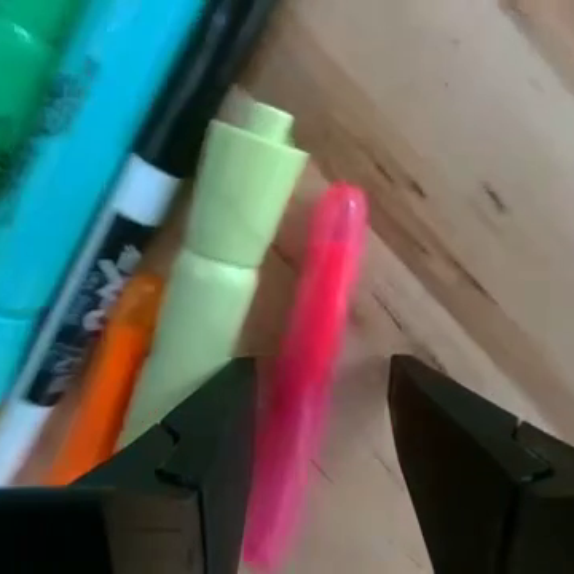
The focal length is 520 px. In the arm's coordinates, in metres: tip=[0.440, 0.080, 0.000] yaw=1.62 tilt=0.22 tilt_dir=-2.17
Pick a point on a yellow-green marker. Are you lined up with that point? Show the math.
Yellow-green marker: at (214, 254)
Spot straight below the gripper: (327, 375)
Error right in the picture ≈ -0.021 m
Error up in the picture ≈ 0.026 m
Picture right, in the arm's axes = (cos(yaw), sin(yaw)) = (cos(1.62), sin(1.62)) = (-0.049, 0.999)
Picture up, in the arm's axes = (-sin(yaw), cos(yaw)) = (-0.999, -0.049)
Move = error right * picture right + error up * picture up = -0.021 * (-0.049, 0.999) + 0.026 * (-0.999, -0.049) = (-0.025, -0.022) m
Goal = tip + move = (0.440, 0.080) + (-0.025, -0.022) = (0.415, 0.058) m
Length of the move = sqrt((-0.025)^2 + (-0.022)^2) = 0.033 m
Lined up (within 0.02 m)? 0.033 >= 0.02, so no
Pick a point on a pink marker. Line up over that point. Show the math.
Pink marker: at (308, 319)
Spot straight below the gripper: (327, 375)
Error right in the picture ≈ -0.003 m
Error up in the picture ≈ 0.011 m
Picture right, in the arm's axes = (cos(yaw), sin(yaw)) = (cos(1.62), sin(1.62)) = (-0.049, 0.999)
Picture up, in the arm's axes = (-sin(yaw), cos(yaw)) = (-0.999, -0.049)
Move = error right * picture right + error up * picture up = -0.003 * (-0.049, 0.999) + 0.011 * (-0.999, -0.049) = (-0.011, -0.004) m
Goal = tip + move = (0.440, 0.080) + (-0.011, -0.004) = (0.429, 0.076) m
Length of the move = sqrt((-0.011)^2 + (-0.004)^2) = 0.012 m
Lined up already (within 0.02 m)? 0.012 < 0.02, so yes
